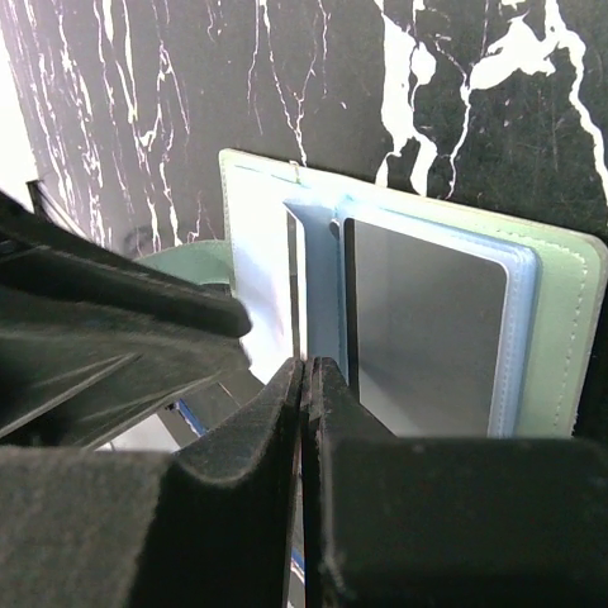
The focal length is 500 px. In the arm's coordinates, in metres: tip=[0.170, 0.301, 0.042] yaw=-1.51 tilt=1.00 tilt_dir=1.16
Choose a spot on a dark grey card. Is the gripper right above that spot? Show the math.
Dark grey card: at (423, 300)
Spot straight below the gripper: (355, 345)
Error right in the picture ≈ 0.025 m
Error up in the picture ≈ 0.027 m
Picture right, in the arm's axes = (cos(yaw), sin(yaw)) = (cos(-1.51), sin(-1.51)) = (0.061, -0.998)
Picture up, in the arm's axes = (-sin(yaw), cos(yaw)) = (0.998, 0.061)
Move = error right * picture right + error up * picture up = 0.025 * (0.061, -0.998) + 0.027 * (0.998, 0.061) = (0.028, -0.023) m
Target = tip + move = (0.170, 0.301) + (0.028, -0.023) = (0.198, 0.278) m
Distance to move = sqrt(0.028^2 + (-0.023)^2) = 0.036 m
Lined up (within 0.02 m)? 0.036 >= 0.02, so no
